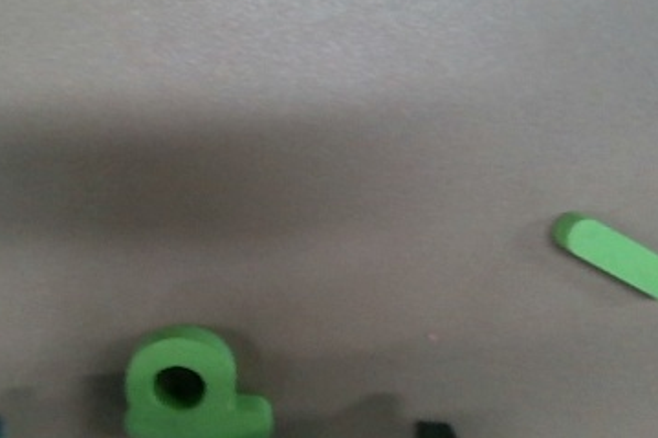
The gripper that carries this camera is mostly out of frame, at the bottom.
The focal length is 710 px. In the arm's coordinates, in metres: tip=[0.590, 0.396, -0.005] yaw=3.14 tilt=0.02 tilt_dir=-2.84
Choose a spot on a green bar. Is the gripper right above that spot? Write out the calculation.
Green bar: pixel (581, 235)
Spot straight below the gripper: (216, 436)
Gap right in the picture ≈ 0.081 m
Gap up in the picture ≈ 0.047 m
Picture right, in the arm's axes = (cos(yaw), sin(yaw)) = (cos(3.14), sin(3.14)) = (-1.000, 0.002)
Picture up, in the arm's axes = (-sin(yaw), cos(yaw)) = (-0.002, -1.000)
Move = gap right · picture right + gap up · picture up = 0.081 · (-1.000, 0.002) + 0.047 · (-0.002, -1.000) = (-0.081, -0.047) m
Target = tip + move = (0.590, 0.396) + (-0.081, -0.047) = (0.509, 0.349) m
Length of the move = √((-0.081)² + (-0.047)²) = 0.094 m
Lined up (within 0.02 m)? 0.094 ≥ 0.02, so no
